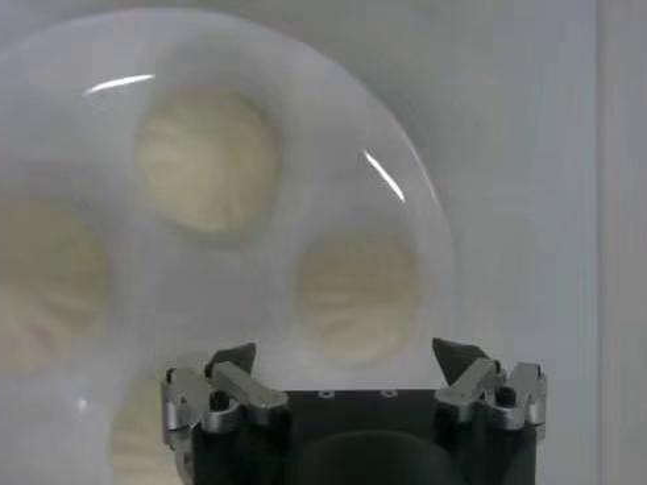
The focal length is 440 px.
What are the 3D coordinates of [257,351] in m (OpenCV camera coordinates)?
(-0.040, 0.067, 0.265)

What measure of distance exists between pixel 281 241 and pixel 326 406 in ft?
0.454

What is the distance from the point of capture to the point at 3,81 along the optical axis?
0.688 feet

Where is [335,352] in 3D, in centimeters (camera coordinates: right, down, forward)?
(0.8, 7.3, 28.6)

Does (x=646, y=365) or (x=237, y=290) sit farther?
(x=646, y=365)

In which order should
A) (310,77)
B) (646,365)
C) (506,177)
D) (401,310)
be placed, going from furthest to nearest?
(646,365) → (506,177) → (401,310) → (310,77)

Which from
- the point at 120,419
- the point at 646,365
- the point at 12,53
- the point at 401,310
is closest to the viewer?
the point at 12,53

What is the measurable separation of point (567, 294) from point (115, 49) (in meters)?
0.371

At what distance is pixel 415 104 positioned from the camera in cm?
31.8

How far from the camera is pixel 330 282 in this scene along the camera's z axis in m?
0.287

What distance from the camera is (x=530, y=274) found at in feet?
1.142

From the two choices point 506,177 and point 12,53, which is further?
point 506,177

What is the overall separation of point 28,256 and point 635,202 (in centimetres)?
46.9

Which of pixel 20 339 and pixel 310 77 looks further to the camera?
pixel 310 77

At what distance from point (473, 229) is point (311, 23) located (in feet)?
0.617

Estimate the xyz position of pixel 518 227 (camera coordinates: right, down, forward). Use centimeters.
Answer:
(15.6, -1.2, 34.6)

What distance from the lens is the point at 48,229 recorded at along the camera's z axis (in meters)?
0.230

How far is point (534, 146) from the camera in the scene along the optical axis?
0.355 metres

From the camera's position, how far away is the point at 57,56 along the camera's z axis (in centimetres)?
21.9

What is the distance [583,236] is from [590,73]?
0.479 ft

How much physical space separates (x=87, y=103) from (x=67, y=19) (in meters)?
0.055

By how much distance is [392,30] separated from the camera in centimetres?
31.5

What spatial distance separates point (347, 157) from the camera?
0.285m
